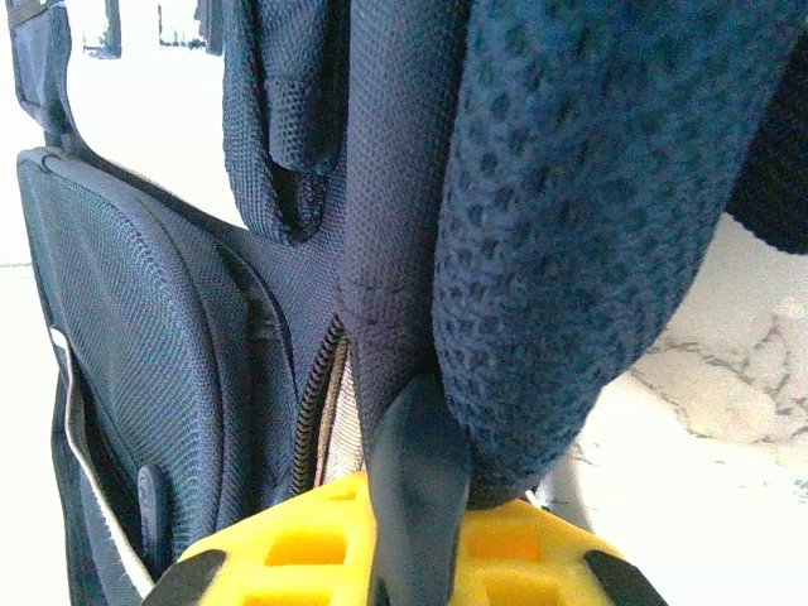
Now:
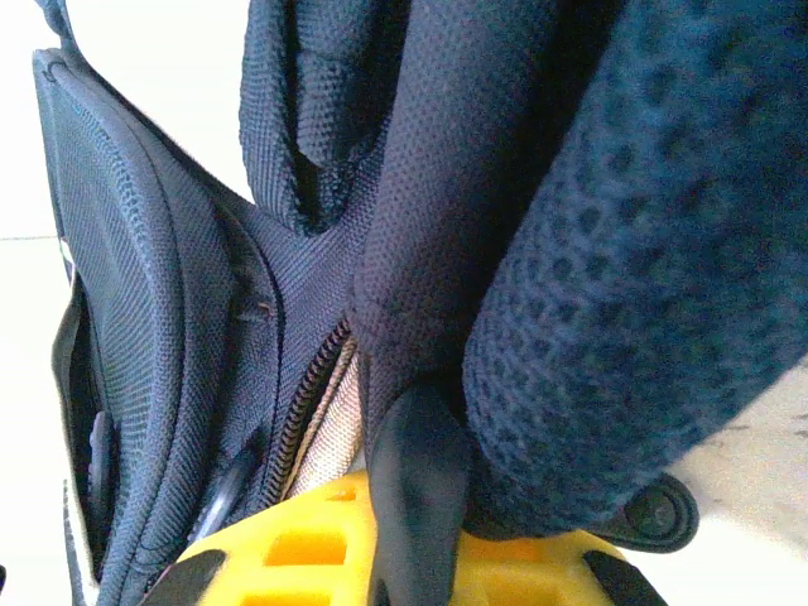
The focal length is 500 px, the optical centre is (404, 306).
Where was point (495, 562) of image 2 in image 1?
on the gripper
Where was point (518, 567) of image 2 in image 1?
on the gripper
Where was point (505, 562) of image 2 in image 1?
on the gripper
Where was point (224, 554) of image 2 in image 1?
on the gripper
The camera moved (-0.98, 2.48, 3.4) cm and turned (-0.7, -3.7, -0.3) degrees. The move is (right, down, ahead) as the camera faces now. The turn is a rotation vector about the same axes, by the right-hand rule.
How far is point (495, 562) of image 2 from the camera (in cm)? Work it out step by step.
Match in image 1: it moves with the camera, so can't triangulate
Depth ≈ 6.0 cm
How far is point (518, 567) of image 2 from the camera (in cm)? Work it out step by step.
Match in image 1: it moves with the camera, so can't triangulate
Depth ≈ 6.1 cm
